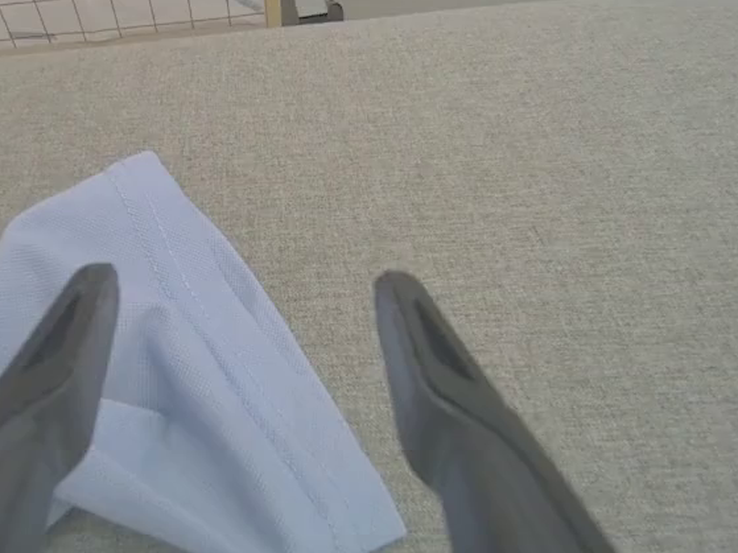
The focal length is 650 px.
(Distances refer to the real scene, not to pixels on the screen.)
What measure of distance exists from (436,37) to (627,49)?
84 mm

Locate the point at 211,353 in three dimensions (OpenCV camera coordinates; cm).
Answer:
(-4.4, 2.2, 18.2)

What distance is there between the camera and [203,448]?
0.560 ft

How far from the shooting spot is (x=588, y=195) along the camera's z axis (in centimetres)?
25.1

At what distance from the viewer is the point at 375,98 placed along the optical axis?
0.278 meters

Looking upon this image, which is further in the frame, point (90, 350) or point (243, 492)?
point (243, 492)

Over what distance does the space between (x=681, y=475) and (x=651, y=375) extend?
2.9 centimetres

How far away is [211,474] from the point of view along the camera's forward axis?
169 mm

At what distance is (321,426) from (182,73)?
0.612 feet

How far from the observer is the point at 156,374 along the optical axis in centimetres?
17.7

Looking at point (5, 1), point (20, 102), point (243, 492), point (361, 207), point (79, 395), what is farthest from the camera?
point (5, 1)

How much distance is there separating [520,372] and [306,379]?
6.2 centimetres

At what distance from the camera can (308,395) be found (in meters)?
0.186

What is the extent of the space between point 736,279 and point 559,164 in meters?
0.067

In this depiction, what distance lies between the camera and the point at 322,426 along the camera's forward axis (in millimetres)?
181

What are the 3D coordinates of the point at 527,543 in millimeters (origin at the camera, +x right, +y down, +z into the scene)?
(15, 27, 72)

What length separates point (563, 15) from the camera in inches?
13.18

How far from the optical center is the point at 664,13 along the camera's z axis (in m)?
0.341

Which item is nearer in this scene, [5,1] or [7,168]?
[7,168]

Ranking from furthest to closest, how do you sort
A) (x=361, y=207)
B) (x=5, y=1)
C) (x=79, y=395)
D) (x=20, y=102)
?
1. (x=5, y=1)
2. (x=20, y=102)
3. (x=361, y=207)
4. (x=79, y=395)

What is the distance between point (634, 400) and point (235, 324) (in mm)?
114

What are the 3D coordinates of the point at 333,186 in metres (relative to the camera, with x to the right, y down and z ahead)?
(-0.013, -0.033, 0.241)
